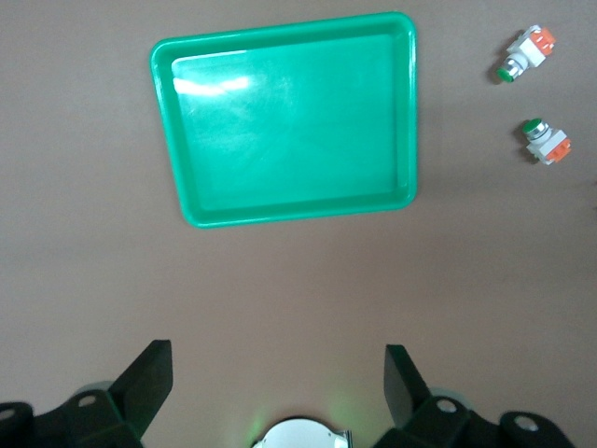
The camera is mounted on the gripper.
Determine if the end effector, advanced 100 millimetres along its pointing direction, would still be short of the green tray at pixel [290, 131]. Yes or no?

yes

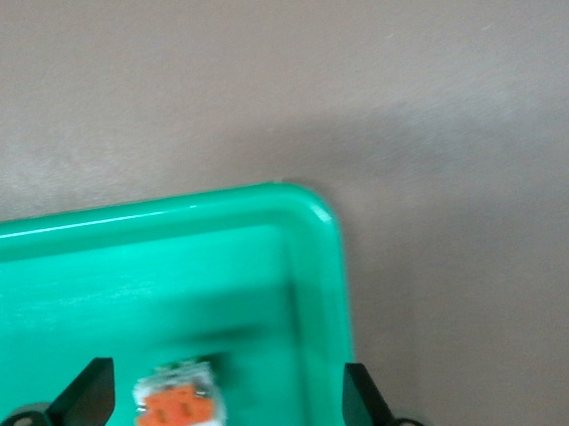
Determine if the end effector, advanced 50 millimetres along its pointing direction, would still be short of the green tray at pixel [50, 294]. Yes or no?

no

